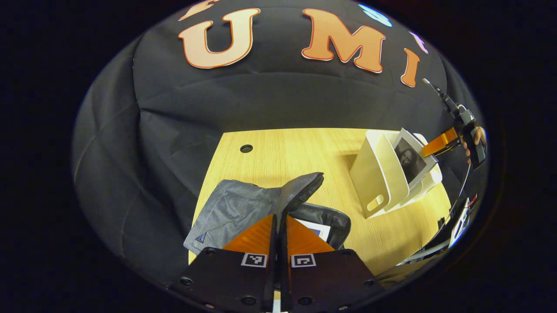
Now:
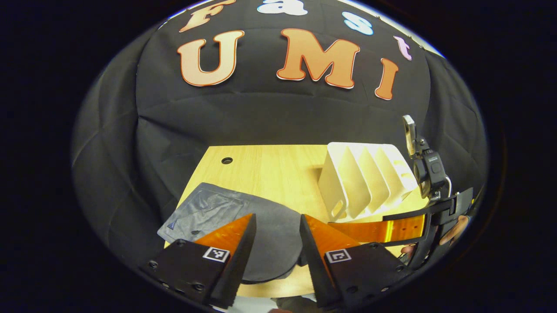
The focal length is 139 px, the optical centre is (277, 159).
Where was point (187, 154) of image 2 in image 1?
[200, 144]
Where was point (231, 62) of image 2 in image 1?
[246, 40]
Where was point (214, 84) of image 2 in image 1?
[227, 65]
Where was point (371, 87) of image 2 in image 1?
[398, 74]
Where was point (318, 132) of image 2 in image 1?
[347, 116]
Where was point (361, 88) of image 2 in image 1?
[388, 73]
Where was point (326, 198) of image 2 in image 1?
[360, 190]
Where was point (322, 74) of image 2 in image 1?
[351, 57]
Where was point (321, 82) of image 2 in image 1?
[350, 64]
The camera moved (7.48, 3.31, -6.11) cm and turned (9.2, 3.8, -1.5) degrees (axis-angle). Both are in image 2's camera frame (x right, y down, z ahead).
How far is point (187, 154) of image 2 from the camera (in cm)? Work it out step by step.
In image 1: (200, 144)
Lens distortion: too large to triangulate
Depth by eye ≈ 73.3 cm
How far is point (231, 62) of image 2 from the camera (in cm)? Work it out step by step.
In image 1: (246, 40)
Lens distortion: too large to triangulate
Depth by eye ≈ 41.8 cm
